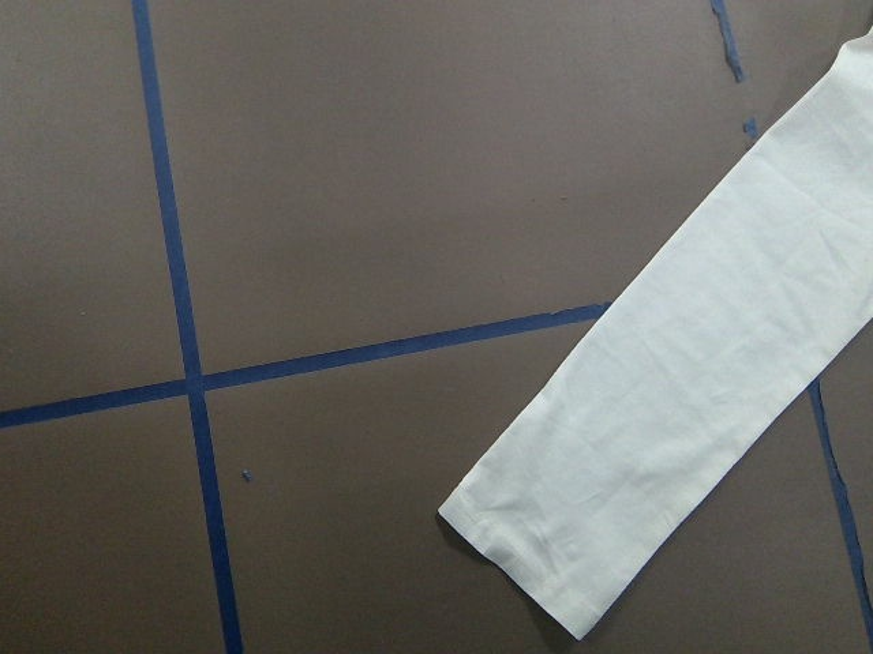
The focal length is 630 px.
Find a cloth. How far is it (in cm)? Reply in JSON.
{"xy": [756, 292], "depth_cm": 43.2}
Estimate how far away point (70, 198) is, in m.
0.404
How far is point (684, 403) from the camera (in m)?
0.418
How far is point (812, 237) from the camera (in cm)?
44.0
